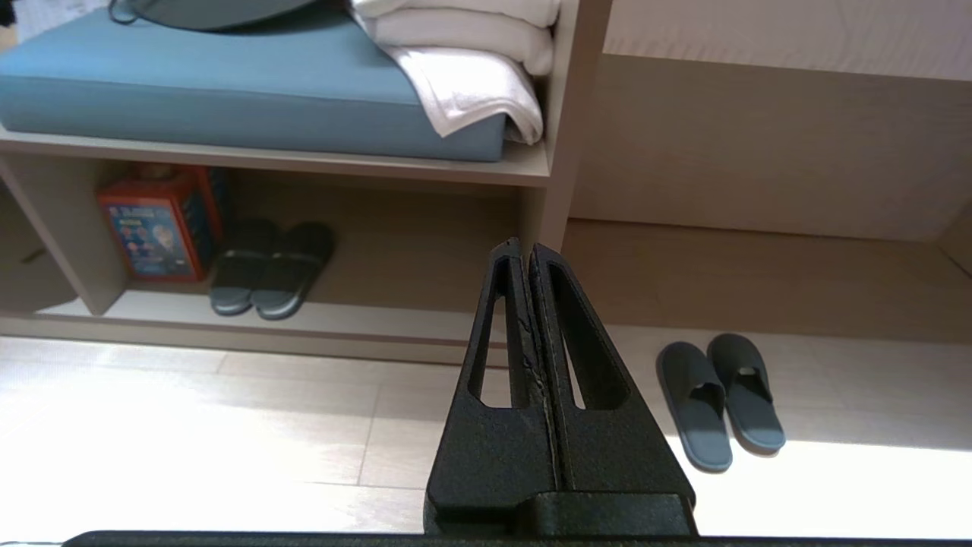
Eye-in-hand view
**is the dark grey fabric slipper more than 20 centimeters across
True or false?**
false

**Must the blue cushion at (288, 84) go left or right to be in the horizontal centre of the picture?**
right

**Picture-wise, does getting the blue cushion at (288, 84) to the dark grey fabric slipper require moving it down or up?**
down

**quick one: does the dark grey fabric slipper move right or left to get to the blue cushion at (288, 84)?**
left

